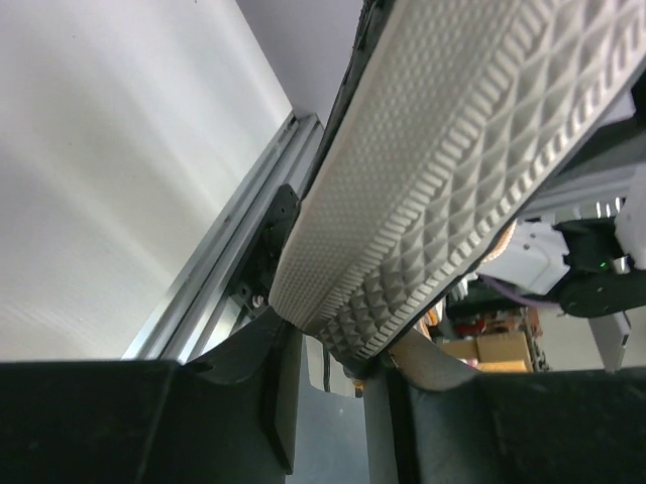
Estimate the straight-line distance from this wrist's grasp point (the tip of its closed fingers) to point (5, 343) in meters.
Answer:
0.203

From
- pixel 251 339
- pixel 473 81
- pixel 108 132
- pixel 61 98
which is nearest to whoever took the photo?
pixel 473 81

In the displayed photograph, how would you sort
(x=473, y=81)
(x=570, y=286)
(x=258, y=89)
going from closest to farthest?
(x=473, y=81) < (x=570, y=286) < (x=258, y=89)

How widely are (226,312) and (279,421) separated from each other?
320mm

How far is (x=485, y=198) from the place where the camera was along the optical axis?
7.0 centimetres

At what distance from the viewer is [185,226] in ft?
1.207

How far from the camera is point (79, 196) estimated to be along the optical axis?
0.920ft

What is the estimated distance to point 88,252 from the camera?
278 millimetres

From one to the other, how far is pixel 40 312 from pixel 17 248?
4.1 centimetres

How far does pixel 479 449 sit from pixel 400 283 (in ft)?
0.154

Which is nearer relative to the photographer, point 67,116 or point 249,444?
point 249,444

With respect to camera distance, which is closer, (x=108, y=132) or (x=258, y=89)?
(x=108, y=132)

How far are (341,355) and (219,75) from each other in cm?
45.6

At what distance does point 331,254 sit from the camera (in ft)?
0.275

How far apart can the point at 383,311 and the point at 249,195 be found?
41.0cm

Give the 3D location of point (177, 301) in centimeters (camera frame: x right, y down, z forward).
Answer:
(-13.1, 5.2, 34.1)

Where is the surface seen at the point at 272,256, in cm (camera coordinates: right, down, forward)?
(-6.5, 1.6, 45.7)

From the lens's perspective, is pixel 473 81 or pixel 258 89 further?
pixel 258 89

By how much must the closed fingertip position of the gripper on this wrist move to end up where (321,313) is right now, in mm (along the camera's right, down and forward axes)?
(-2, -3, -57)

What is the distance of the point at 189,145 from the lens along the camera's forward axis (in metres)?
0.396

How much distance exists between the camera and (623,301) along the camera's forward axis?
400 mm

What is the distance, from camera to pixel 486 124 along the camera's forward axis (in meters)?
0.064

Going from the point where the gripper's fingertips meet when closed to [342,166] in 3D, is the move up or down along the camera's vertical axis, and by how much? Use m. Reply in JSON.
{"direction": "up", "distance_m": 0.034}

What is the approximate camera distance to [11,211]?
240 millimetres

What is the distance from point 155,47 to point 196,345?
0.290 metres

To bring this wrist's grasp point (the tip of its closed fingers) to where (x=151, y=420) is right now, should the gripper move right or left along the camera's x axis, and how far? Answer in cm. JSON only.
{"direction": "left", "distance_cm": 1.7}

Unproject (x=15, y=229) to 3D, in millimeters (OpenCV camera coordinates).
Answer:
(-192, -8, 240)
